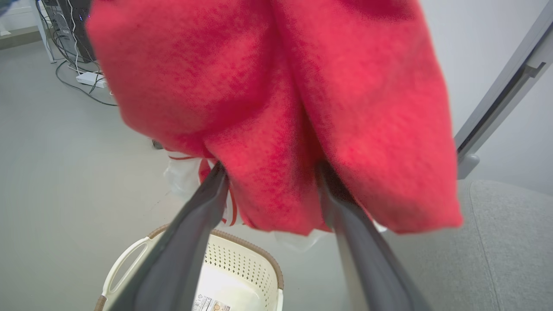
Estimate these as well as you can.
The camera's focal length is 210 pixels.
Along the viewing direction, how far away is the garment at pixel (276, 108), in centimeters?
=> Around 8.2 centimeters
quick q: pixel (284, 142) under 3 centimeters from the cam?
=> Nope
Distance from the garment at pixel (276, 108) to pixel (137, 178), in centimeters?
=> Around 80.4 centimeters
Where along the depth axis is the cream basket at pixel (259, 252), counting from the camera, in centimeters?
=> Around 41.3 centimeters
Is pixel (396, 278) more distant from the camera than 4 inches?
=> Nope
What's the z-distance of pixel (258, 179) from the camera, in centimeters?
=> Around 9.0 centimeters
